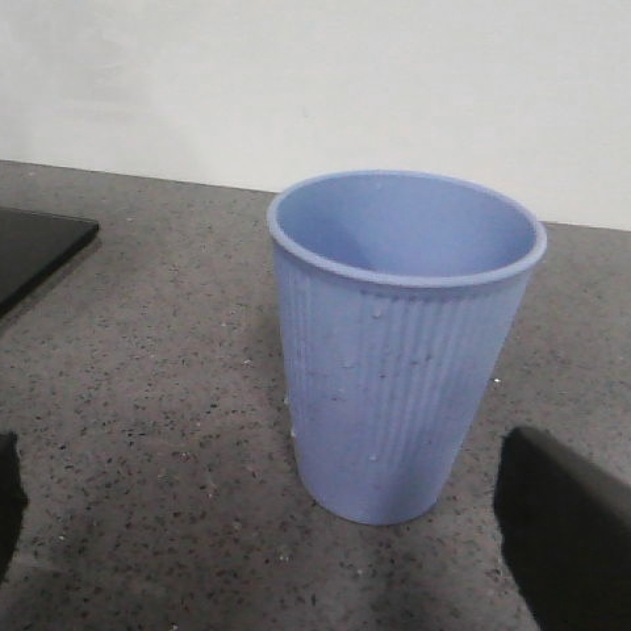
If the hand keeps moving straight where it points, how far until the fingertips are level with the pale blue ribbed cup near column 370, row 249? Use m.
Approx. 0.132 m
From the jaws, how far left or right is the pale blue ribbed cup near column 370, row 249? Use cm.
3.9 cm to the right
